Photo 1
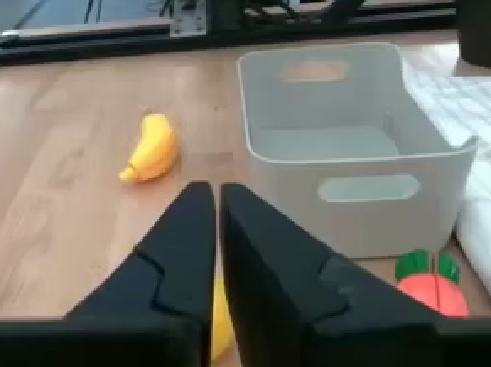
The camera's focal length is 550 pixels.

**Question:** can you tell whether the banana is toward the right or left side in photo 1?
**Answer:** Left

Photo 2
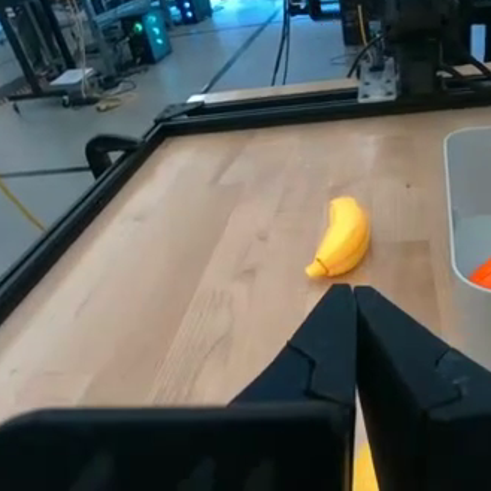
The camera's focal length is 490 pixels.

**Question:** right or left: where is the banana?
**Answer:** Right

